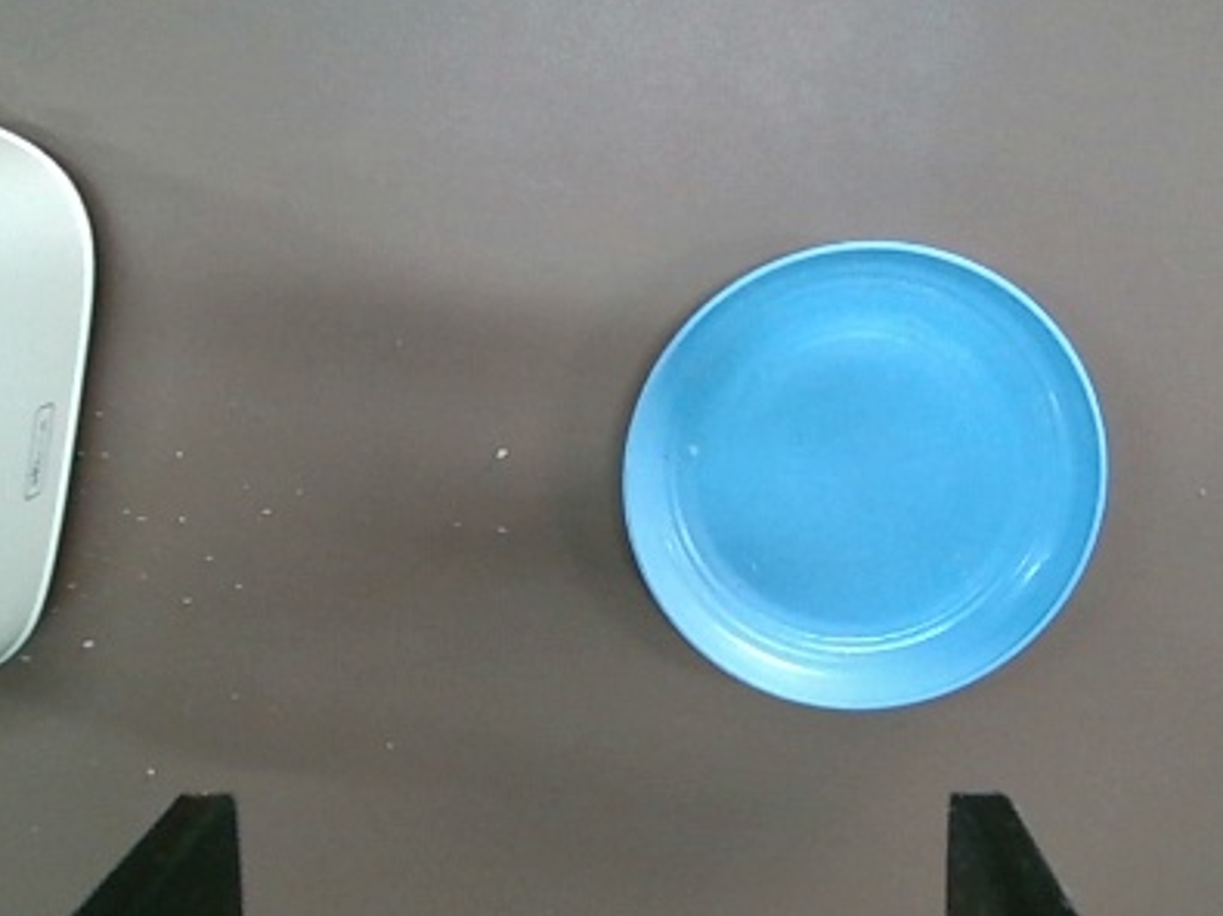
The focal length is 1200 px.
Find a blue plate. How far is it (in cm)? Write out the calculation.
Position in the image: (865, 468)
Endpoints: (623, 475), (1106, 475)
Span in pixels = 1106 - 623 = 483 px
Physical span ≈ 19.9 cm
Depth = focal length · physical span / span in pixels = 1200 · 19.9 / 483 = 49.4 cm
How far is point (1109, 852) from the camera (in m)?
0.554
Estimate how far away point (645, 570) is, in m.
0.497
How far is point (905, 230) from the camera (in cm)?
49.9
